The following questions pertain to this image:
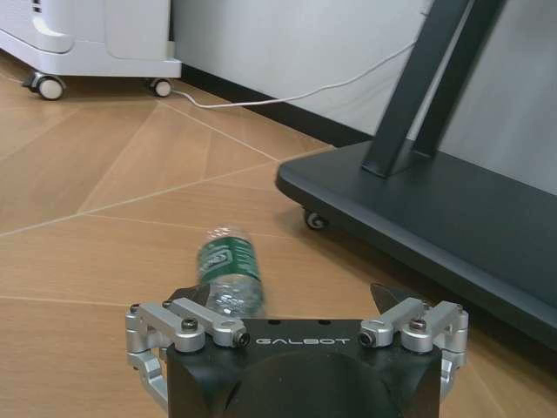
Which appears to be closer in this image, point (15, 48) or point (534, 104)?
point (534, 104)

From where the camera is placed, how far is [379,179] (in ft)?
1.569

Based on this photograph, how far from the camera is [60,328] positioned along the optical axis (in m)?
0.273

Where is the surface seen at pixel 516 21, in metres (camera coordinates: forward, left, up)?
(0.597, -0.425, 0.335)

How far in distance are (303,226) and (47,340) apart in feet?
1.078

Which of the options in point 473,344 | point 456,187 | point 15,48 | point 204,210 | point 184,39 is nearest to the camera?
point 473,344

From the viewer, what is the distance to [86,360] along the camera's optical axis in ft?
0.837

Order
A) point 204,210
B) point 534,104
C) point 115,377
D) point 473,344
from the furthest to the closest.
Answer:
point 534,104 → point 204,210 → point 473,344 → point 115,377

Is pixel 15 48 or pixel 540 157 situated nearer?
pixel 540 157

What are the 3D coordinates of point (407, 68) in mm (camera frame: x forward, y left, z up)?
(448, -175, 189)

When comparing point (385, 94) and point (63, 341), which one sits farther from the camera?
point (385, 94)

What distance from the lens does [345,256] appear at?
45.2 centimetres

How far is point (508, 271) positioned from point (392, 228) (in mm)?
117

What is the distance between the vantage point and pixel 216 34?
102.8 cm

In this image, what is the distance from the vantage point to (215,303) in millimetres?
272

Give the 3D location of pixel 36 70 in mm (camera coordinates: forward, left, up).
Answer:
(705, 499, 293)

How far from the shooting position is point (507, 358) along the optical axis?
0.350 m

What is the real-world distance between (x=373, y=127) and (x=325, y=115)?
0.437 ft

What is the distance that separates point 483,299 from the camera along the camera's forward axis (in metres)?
0.314

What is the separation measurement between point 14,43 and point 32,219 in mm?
572

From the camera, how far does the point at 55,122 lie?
0.639 m

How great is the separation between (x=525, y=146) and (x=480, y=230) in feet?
1.153

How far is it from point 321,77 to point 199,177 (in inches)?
18.45
